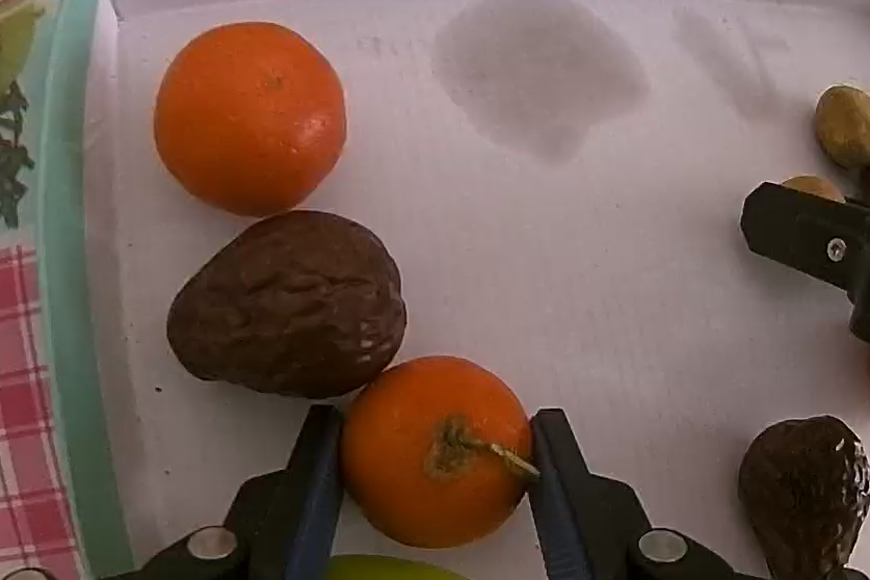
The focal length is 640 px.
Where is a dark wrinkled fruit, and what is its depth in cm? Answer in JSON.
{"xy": [800, 469], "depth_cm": 12.2}
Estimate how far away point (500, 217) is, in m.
0.147
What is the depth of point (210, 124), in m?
0.109
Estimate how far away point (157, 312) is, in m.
0.126
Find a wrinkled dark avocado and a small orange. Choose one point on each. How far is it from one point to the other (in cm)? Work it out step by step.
Wrinkled dark avocado: pixel (298, 310), depth ≈ 10.7 cm
Small orange: pixel (437, 441), depth ≈ 10.2 cm
Difference in the image plane ≈ 3.2 cm
Depth difference = 10.7 − 10.2 = 0.5 cm
Distance = √(difference in the image plane² + depth difference²) = √(3.2² + 0.5²) = 3.2 cm
